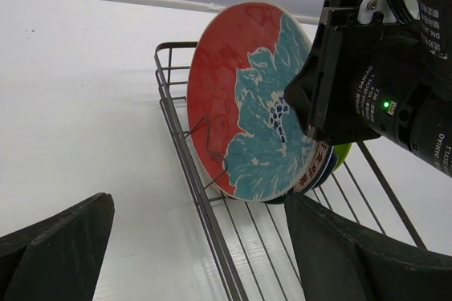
how far in front of the tool tip is the rack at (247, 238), along the approach
Tell me briefly. Answer: About 10.6 centimeters, forward only.
Quick one: lateral offset from the jaws to the rack? Tell me briefly. Answer: Approximately 5.4 centimeters to the right.
